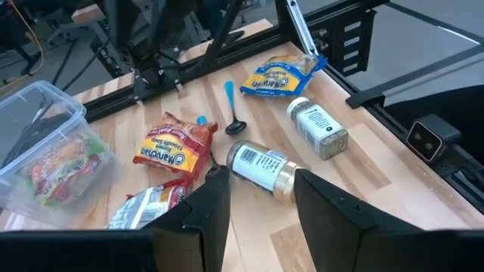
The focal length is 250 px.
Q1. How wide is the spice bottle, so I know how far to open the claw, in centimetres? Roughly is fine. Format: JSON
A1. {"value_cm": 5}

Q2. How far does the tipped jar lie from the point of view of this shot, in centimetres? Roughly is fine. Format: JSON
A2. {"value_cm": 33}

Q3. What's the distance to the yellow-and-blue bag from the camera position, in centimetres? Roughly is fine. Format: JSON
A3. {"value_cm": 48}

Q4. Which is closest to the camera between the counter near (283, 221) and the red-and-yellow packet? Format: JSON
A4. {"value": "counter"}

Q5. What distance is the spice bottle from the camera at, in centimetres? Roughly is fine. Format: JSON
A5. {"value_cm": 36}

